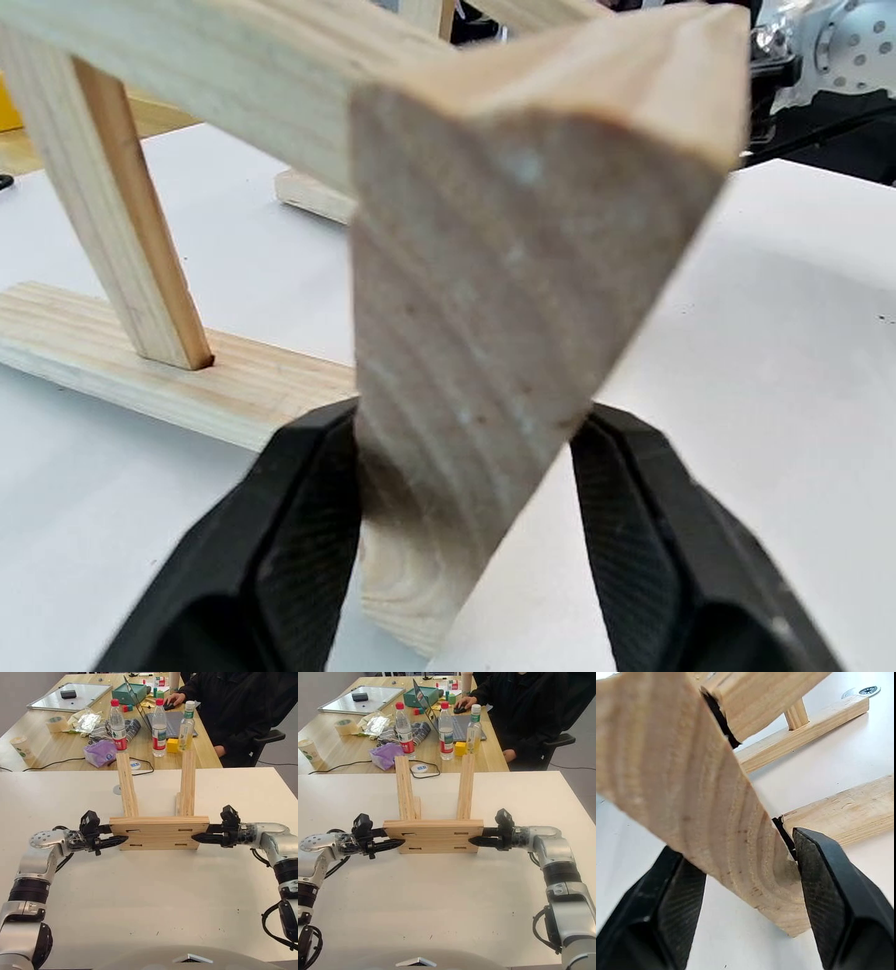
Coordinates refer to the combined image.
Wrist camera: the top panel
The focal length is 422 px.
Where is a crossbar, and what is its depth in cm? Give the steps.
Location: (125, 238)
Endpoints: (66, 212), (150, 176)
Apparent size = √((150 - 66)² + (212 - 176)²) = 91 px
Real size ≈ 2.7 cm
Depth = focal length · real size / apparent size = 422 · 2.7 / 91 = 12.5 cm
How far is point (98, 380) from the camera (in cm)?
16.0
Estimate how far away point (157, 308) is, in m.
0.141
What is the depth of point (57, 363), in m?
0.162
